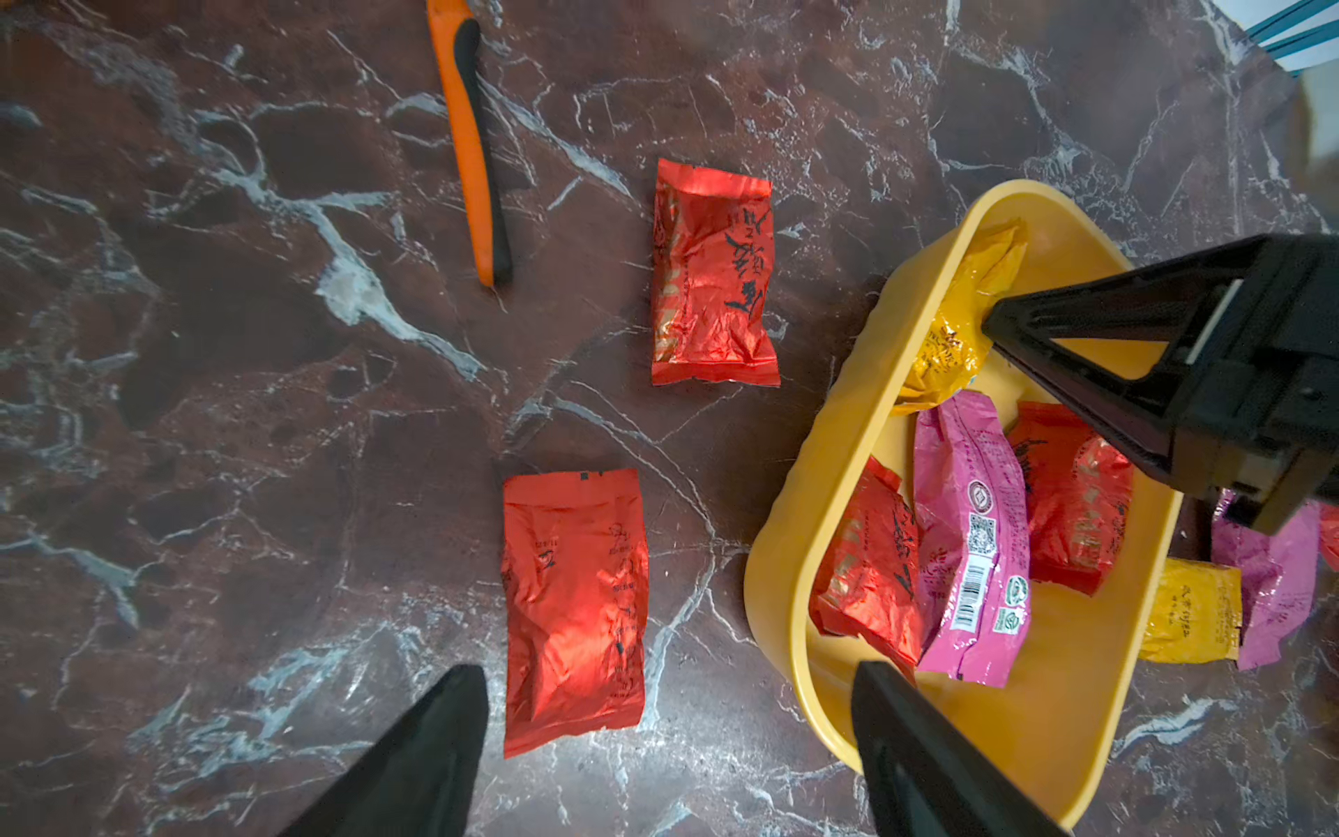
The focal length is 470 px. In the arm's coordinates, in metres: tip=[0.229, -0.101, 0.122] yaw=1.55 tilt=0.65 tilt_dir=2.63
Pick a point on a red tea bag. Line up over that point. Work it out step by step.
Red tea bag: at (574, 556)
Spot straight below the gripper: (589, 582)
Offset right in the picture ≈ -0.005 m
Offset up in the picture ≈ 0.009 m
Picture right, in the arm's axes = (cos(yaw), sin(yaw)) = (cos(1.55), sin(1.55)) = (0.021, 1.000)
Picture up, in the arm's axes = (-sin(yaw), cos(yaw)) = (-1.000, 0.021)
Move = offset right × picture right + offset up × picture up = -0.005 × (0.021, 1.000) + 0.009 × (-1.000, 0.021) = (-0.009, -0.005) m
New position = tip + move = (0.229, -0.101) + (-0.009, -0.005) = (0.220, -0.106) m
Length of the move = √((-0.009)² + (-0.005)²) = 0.010 m
Already lined up (within 0.02 m)? 0.010 < 0.02, so yes
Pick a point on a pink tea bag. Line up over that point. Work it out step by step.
Pink tea bag: at (969, 475)
Spot straight below the gripper: (589, 582)
Offset right in the picture ≈ 0.176 m
Offset up in the picture ≈ 0.037 m
Picture right, in the arm's axes = (cos(yaw), sin(yaw)) = (cos(1.55), sin(1.55)) = (0.021, 1.000)
Picture up, in the arm's axes = (-sin(yaw), cos(yaw)) = (-1.000, 0.021)
Move = offset right × picture right + offset up × picture up = 0.176 × (0.021, 1.000) + 0.037 × (-1.000, 0.021) = (-0.033, 0.177) m
New position = tip + move = (0.229, -0.101) + (-0.033, 0.177) = (0.196, 0.076) m
Length of the move = √((-0.033)² + 0.177²) = 0.180 m
Already lined up (within 0.02 m)? 0.180 ≥ 0.02, so no
